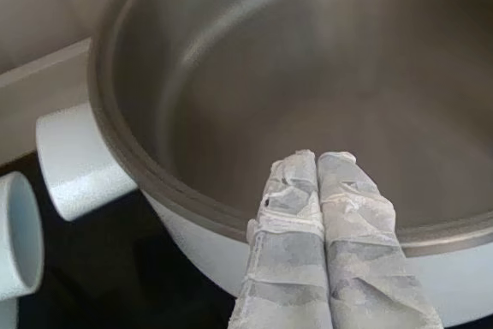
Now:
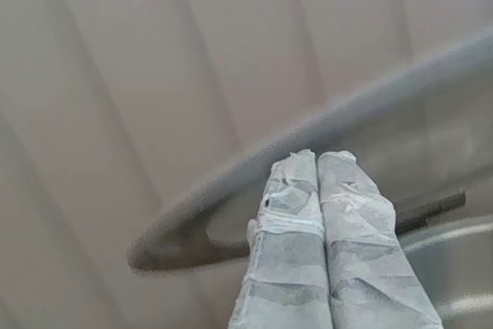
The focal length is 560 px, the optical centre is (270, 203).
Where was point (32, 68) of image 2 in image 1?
out of view
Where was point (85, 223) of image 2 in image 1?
out of view
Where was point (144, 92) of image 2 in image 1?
out of view
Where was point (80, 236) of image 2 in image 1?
out of view
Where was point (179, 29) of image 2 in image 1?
out of view
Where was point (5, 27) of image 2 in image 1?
out of view
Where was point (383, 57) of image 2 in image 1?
out of view
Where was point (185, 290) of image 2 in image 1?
out of view
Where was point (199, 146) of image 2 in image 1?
out of view
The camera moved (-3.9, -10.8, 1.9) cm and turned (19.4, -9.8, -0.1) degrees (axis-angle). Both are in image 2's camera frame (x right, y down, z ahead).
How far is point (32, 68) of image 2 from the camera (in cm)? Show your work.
Match in image 1: out of view, so can't triangulate
Depth ≈ 37.4 cm
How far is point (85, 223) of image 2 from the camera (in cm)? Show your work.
Match in image 1: out of view, so can't triangulate
Depth ≈ 43.9 cm
